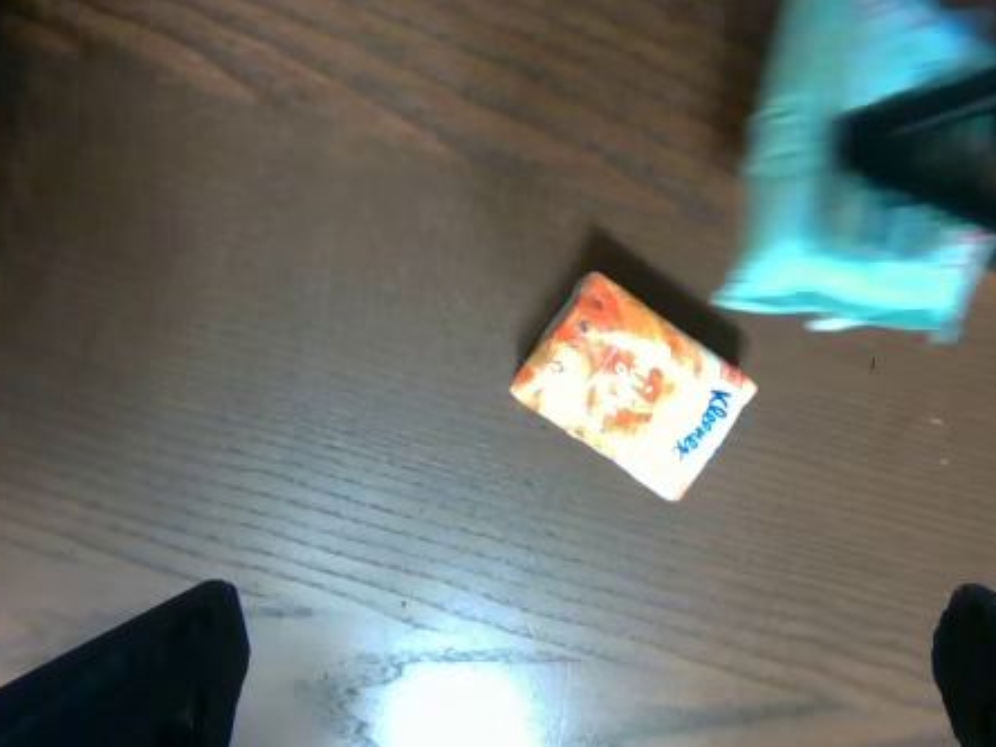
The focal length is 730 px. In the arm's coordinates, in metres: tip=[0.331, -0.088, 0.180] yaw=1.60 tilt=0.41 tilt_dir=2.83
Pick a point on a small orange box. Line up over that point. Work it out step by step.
Small orange box: pixel (622, 380)
Going straight down, the gripper lands at: (513, 421)
Error right in the image ~ 0.037 m
Error up in the image ~ 0.018 m
Image right, in the arm's axes = (cos(yaw), sin(yaw)) = (cos(1.60), sin(1.60)) = (-0.029, 1.000)
Image up, in the arm's axes = (-sin(yaw), cos(yaw)) = (-1.000, -0.029)
Move = error right * image right + error up * image up = 0.037 * (-0.029, 1.000) + 0.018 * (-1.000, -0.029) = (-0.019, 0.036) m
New position = tip + move = (0.331, -0.088) + (-0.019, 0.036) = (0.312, -0.052) m
Length of the move = sqrt((-0.019)**2 + 0.036**2) = 0.041 m
Already lined up (within 0.02 m)? 0.041 >= 0.02, so no
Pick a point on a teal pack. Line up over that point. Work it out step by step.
Teal pack: pixel (858, 261)
Going straight down, the gripper lands at: (513, 421)
Error right in the image ~ 0.100 m
Error up in the image ~ 0.058 m
Image right, in the arm's axes = (cos(yaw), sin(yaw)) = (cos(1.60), sin(1.60)) = (-0.029, 1.000)
Image up, in the arm's axes = (-sin(yaw), cos(yaw)) = (-1.000, -0.029)
Move = error right * image right + error up * image up = 0.100 * (-0.029, 1.000) + 0.058 * (-1.000, -0.029) = (-0.061, 0.098) m
New position = tip + move = (0.331, -0.088) + (-0.061, 0.098) = (0.270, 0.010) m
Length of the move = sqrt((-0.061)**2 + 0.098**2) = 0.115 m
Already lined up (within 0.02 m)? 0.115 >= 0.02, so no
